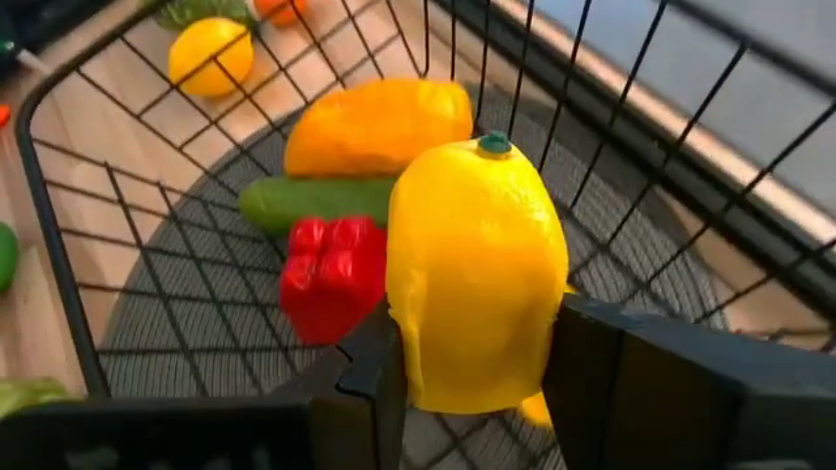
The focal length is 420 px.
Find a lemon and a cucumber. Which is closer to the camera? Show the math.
Lemon: pixel (477, 259), depth ≈ 8.1 cm
Cucumber: pixel (282, 200), depth ≈ 24.7 cm
Depths: 8.1 < 24.7
Closer: lemon
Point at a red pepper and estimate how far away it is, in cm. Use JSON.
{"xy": [332, 287], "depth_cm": 19.4}
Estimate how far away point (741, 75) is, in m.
0.252
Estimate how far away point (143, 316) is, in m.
0.285
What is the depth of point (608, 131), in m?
0.252
